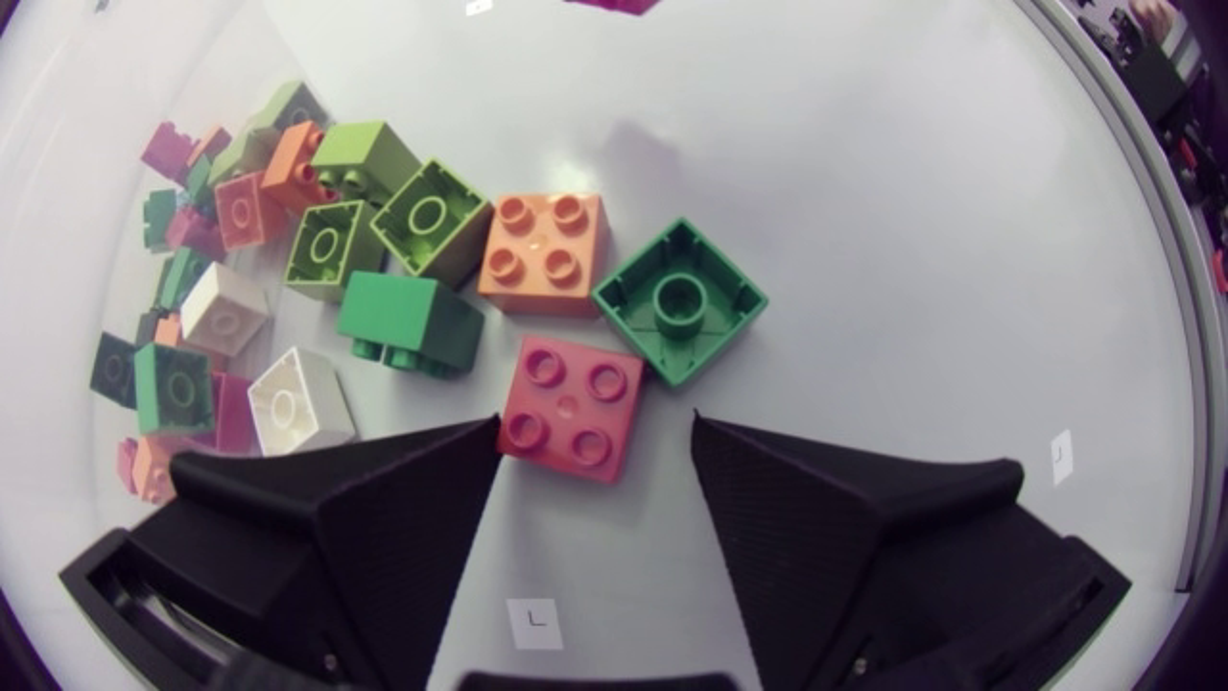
1. Next, the distance between the red brick @ [572, 407] and the orange brick @ [543, 250]. (Unit: cm) Digits only.
4.3
2. How much is the width of the red brick @ [572, 407] (cm)? Digits only.
3.2
3. Depth to the red brick @ [572, 407], please. (Unit: cm) Digits only.
10.4
4. Say the depth of the orange brick @ [543, 250]. (Unit: cm) Digits only.
11.8
